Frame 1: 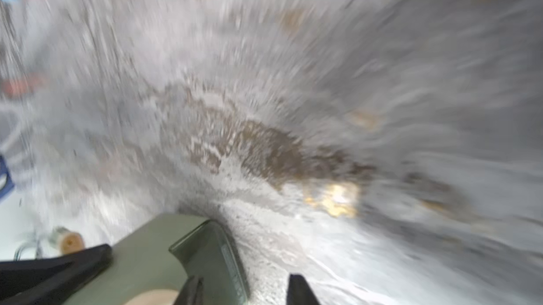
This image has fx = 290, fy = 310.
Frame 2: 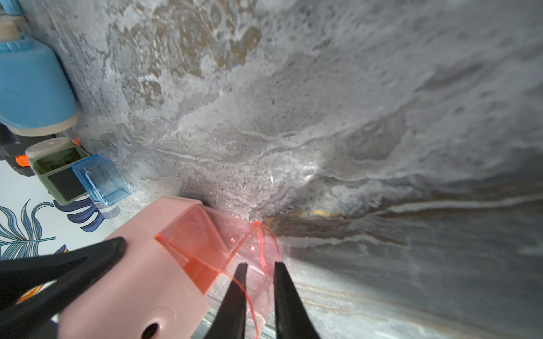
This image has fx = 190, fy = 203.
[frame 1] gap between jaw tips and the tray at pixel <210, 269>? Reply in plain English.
The fingertips are 0.060 m from the tray at pixel <210, 269>.
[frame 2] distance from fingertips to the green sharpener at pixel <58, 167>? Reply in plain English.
Approximately 0.333 m.
